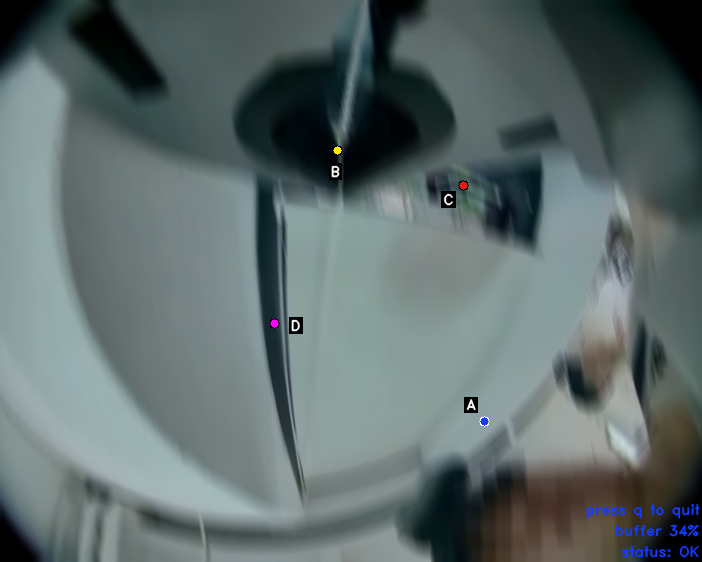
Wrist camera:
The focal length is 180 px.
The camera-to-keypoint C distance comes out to 0.443 metres.
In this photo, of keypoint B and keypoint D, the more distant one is keypoint D.
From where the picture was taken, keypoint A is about 0.524 metres away.
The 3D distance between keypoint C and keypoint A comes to 0.858 metres.
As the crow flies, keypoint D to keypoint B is 0.243 metres.
